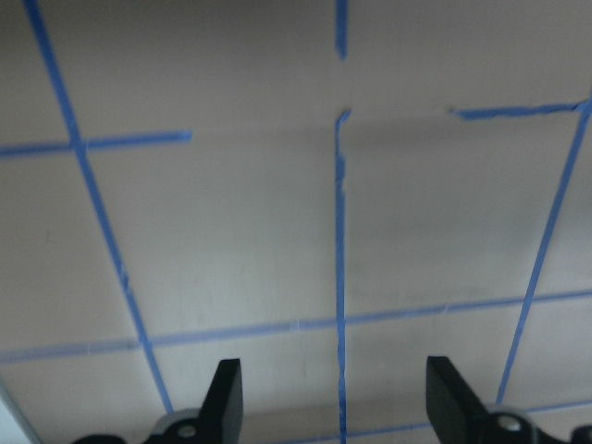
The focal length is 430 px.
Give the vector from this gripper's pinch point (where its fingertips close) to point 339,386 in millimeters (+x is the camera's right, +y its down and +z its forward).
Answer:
(40, 161, 408)

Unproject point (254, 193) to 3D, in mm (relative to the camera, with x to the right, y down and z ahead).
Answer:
(-44, -27, 418)

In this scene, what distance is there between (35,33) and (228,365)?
0.32m

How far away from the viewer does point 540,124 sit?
1.359 ft

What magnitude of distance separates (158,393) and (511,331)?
0.46 metres

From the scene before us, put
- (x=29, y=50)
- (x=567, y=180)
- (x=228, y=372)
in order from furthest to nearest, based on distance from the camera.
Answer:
(x=567, y=180)
(x=29, y=50)
(x=228, y=372)

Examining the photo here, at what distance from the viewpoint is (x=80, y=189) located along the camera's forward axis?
39.7 cm

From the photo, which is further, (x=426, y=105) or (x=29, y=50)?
(x=426, y=105)

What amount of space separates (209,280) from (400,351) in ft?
0.87

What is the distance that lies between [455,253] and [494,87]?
18.3 cm

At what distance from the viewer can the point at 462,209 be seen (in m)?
0.45

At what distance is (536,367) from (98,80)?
2.089 ft

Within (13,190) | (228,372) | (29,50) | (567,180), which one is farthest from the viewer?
(567,180)

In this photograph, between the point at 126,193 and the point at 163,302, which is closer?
the point at 126,193

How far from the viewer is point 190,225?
42.8 cm

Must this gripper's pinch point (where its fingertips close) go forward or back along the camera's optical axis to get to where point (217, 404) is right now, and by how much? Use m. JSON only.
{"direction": "back", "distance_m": 0.038}

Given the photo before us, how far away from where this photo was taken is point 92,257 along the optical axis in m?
0.43

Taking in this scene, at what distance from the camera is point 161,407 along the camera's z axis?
21.71 inches

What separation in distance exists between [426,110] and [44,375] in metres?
0.52

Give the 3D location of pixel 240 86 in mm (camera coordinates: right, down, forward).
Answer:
(-51, -116, 367)

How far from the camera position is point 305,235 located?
1.471ft

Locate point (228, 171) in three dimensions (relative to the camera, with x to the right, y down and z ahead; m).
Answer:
(-0.067, -0.047, 0.404)

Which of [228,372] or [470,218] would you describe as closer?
[228,372]

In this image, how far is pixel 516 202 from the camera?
456 millimetres

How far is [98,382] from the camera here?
0.52m

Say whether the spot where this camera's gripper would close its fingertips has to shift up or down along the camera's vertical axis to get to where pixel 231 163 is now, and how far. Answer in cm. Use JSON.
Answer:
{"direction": "up", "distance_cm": 11.3}

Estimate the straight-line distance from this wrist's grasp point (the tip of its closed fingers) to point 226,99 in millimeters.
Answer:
278
